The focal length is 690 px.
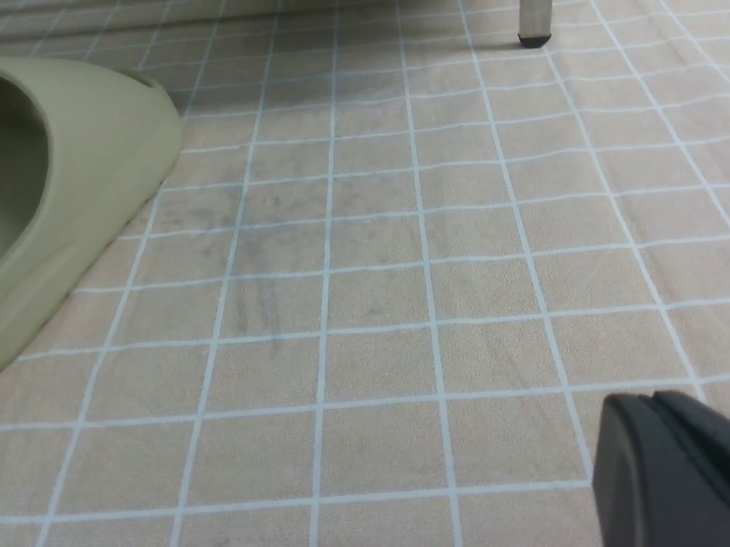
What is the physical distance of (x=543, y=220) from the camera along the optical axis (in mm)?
351

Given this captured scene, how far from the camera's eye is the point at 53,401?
29.8 cm

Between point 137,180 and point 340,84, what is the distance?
0.163 m

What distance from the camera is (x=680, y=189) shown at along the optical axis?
356mm

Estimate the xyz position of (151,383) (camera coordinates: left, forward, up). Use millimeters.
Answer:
(93, 300, -48)

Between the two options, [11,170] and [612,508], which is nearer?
[612,508]

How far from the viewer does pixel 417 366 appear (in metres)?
0.291

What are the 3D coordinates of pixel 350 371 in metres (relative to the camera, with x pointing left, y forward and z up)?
(0.006, 0.293, -0.042)

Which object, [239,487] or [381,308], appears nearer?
[239,487]

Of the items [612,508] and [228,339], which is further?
[228,339]

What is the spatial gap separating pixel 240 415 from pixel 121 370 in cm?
6.5

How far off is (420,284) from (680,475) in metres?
0.235

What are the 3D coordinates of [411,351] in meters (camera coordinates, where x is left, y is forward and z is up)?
(-0.020, 0.297, -0.034)

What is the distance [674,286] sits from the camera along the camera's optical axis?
308 mm

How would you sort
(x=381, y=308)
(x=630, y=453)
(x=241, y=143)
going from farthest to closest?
(x=241, y=143) → (x=381, y=308) → (x=630, y=453)

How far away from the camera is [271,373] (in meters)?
0.296

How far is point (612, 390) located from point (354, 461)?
0.105 m

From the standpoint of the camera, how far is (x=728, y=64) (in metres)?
0.440

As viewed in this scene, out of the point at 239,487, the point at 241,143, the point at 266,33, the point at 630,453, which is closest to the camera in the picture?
the point at 630,453

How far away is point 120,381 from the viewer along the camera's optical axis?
30.3 centimetres

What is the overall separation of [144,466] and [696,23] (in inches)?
17.98

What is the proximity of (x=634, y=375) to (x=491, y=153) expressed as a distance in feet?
0.549

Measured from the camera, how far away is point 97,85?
1.236ft
